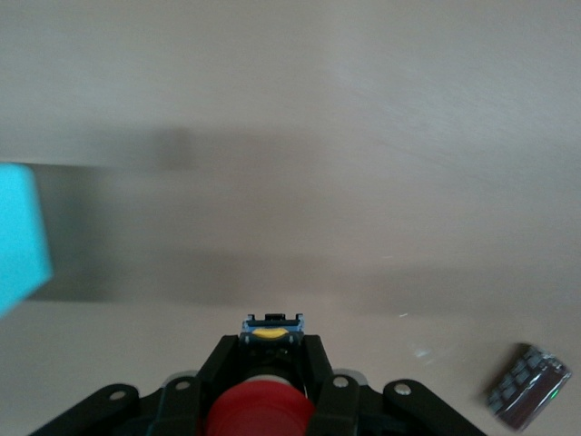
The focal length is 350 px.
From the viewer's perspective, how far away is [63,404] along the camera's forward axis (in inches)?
12.55

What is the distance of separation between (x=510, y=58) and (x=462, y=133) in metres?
0.05

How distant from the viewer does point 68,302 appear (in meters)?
0.29

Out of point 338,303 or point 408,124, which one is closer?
point 408,124

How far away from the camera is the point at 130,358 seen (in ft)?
0.99

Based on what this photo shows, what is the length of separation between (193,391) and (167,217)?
17.6 centimetres

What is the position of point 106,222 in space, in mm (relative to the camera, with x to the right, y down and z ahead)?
(-144, 0, 269)

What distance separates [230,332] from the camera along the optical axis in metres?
0.29

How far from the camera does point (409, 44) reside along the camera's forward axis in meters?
0.23

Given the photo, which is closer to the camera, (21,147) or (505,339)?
(21,147)

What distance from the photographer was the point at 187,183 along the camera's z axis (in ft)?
0.85

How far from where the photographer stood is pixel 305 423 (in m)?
0.11

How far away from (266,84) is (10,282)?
22.2 cm

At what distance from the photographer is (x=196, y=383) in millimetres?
118

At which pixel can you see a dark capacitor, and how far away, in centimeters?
(526,395), 26.7 centimeters

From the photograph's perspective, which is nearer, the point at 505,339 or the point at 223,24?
the point at 223,24

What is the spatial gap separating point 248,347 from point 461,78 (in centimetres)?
21.3

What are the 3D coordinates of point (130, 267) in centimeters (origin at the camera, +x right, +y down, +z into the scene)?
(-13.0, 3.6, 27.9)

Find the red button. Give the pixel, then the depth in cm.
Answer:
[255, 413], 10.7 cm
